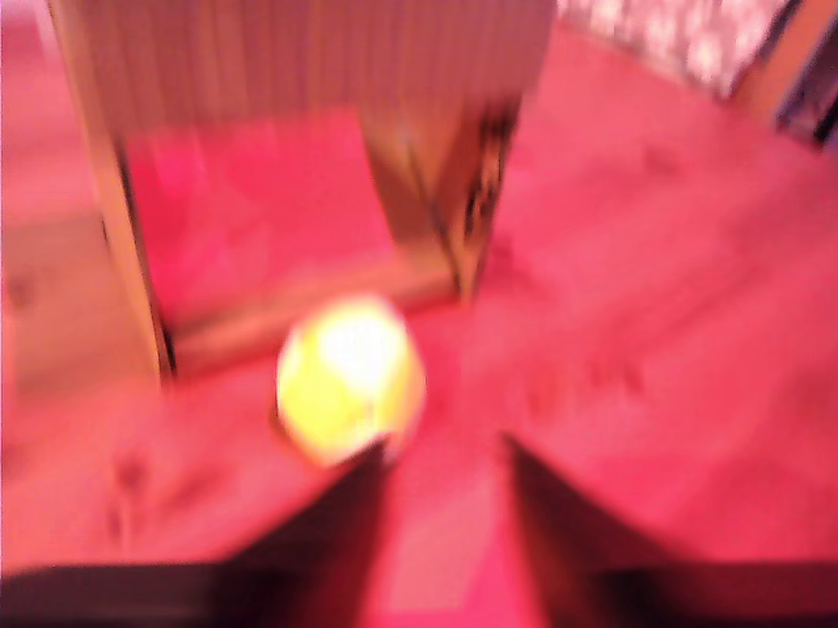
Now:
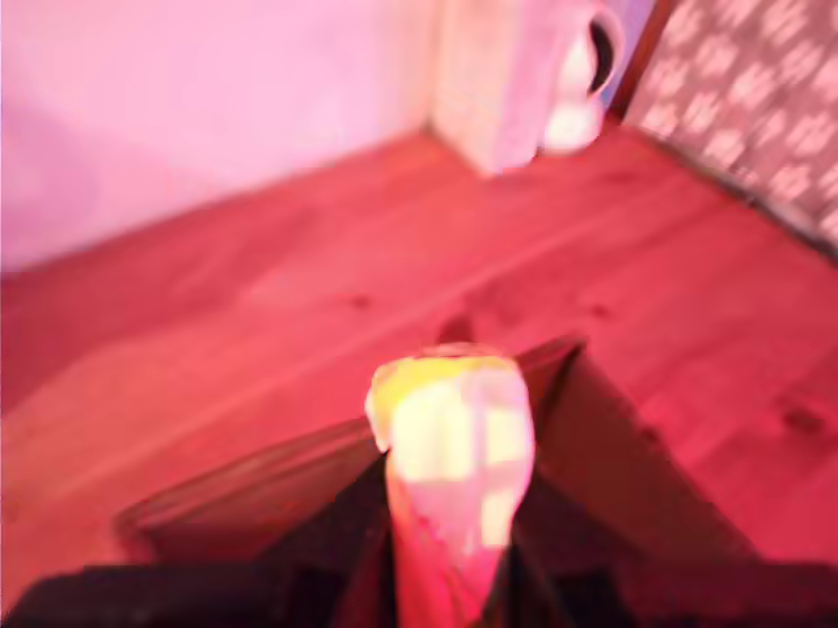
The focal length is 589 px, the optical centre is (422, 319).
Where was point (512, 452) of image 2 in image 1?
moved
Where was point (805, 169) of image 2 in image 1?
[671, 16]
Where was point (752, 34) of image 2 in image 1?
out of view
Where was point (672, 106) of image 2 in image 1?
out of view
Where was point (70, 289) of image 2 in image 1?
out of view
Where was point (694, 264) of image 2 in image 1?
[577, 82]
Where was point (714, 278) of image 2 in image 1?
[593, 90]
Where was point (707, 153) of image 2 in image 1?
[593, 21]
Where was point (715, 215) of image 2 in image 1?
[598, 60]
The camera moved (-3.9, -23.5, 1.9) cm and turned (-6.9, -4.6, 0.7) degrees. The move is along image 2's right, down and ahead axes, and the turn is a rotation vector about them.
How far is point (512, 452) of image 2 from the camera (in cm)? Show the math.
Same point in image 1: it moved, so can't triangulate
Estimated depth ≈ 9.1 cm
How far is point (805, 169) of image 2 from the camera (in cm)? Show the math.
Same point in image 1: (671, 16)
Lens distortion: small
With the camera's turn undone = (671, 16) rotated by (6.9, 4.6, -0.7) degrees = (746, -99)
Shift in y = -99 - 169 = -268 px
Pixels from centre = -99 - 319 = -418 px
Depth = (focal length · move down - pixels from centre · move ahead) / shift = (589 · (-23.5) - (-418) · 1.9) / (-268) = (-13841.5 - (-794.2)) / (-268) = -13047.3 / (-268) = 48.7 cm
